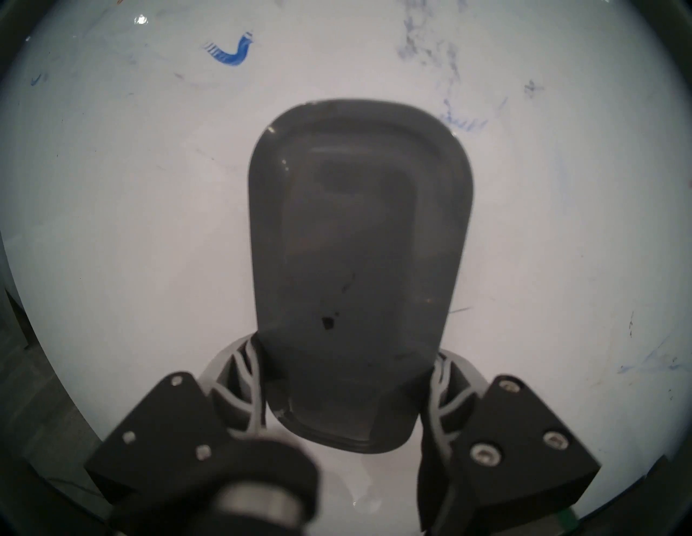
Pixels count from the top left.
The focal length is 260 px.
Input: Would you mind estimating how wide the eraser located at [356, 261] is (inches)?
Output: Something like 2.5 inches.
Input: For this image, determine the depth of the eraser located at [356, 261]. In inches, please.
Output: The camera is 2.9 inches from the eraser located at [356, 261].
